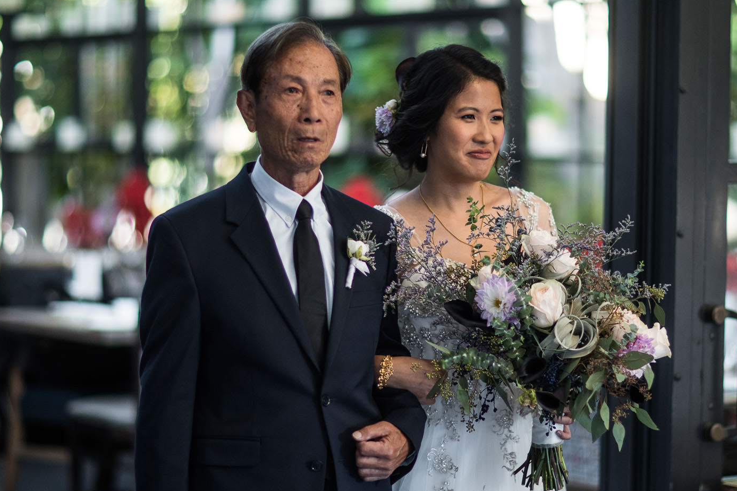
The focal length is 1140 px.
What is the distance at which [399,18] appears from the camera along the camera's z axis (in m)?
8.89

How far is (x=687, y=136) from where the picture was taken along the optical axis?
258 cm

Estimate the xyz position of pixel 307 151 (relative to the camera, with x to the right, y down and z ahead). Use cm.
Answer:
(-10, -16, 197)

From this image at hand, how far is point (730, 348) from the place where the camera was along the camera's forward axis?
4.48 meters

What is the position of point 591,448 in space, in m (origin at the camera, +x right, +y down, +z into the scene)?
(0.74, 0.68, 3.78)

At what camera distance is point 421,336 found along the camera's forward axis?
2469 millimetres

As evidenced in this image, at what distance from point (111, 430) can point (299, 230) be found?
12.0 ft

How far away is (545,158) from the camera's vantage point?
337 inches

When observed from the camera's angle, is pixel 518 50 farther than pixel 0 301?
Yes

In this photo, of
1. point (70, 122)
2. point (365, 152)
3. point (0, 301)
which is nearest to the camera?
point (0, 301)

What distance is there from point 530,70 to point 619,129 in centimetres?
583

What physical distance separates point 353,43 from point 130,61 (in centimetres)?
301

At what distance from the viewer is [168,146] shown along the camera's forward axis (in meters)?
10.9

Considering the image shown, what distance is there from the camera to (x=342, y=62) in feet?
6.77

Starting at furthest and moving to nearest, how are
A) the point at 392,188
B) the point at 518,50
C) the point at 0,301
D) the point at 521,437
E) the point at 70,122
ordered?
the point at 70,122 > the point at 518,50 > the point at 0,301 > the point at 392,188 > the point at 521,437

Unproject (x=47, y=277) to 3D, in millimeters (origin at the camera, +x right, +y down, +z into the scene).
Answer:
(-1875, 189, 6797)

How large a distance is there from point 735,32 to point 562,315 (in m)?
6.41

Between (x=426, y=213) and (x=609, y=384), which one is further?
(x=426, y=213)

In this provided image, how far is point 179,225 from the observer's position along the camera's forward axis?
193cm

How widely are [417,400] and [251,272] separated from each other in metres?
0.44

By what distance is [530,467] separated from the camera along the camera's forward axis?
2504 mm

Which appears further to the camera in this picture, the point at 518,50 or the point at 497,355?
the point at 518,50

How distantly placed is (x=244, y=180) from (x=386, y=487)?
2.01 feet
